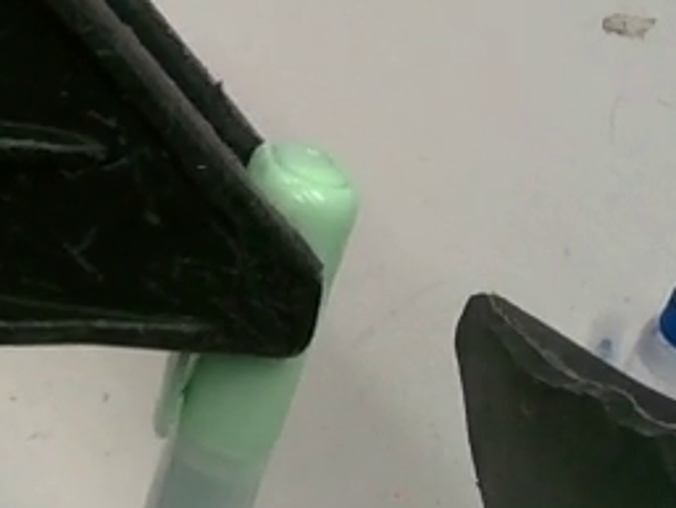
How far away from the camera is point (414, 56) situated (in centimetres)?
62.2

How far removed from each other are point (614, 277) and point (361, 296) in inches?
4.85

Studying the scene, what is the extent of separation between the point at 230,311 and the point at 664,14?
584mm

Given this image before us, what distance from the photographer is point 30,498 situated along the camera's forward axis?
17.05 inches

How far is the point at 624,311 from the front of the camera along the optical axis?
505mm

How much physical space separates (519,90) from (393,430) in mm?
237

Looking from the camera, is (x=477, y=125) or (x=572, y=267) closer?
(x=572, y=267)

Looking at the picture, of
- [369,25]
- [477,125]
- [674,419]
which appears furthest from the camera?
[369,25]

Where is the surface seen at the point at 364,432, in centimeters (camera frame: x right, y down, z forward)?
(1.0, 7.8, 46.0)

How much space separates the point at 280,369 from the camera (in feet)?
0.460

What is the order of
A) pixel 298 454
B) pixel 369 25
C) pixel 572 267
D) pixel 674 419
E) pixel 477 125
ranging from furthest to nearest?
pixel 369 25
pixel 477 125
pixel 572 267
pixel 298 454
pixel 674 419

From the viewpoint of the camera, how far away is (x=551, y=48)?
62.9cm

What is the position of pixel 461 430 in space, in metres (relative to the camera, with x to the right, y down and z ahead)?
(0.053, 0.076, 0.462)

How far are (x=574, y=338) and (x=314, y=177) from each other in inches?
14.88

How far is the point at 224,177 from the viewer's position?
12.3cm

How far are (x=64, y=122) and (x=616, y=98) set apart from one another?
20.76 inches

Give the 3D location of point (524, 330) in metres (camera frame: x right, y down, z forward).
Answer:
(0.023, 0.009, 0.131)

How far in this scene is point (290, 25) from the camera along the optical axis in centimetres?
64.2

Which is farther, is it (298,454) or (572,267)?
(572,267)

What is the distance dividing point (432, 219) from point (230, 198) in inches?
16.57

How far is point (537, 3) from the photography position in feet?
2.158

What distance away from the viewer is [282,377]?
0.141m

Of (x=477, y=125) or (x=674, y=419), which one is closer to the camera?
(x=674, y=419)
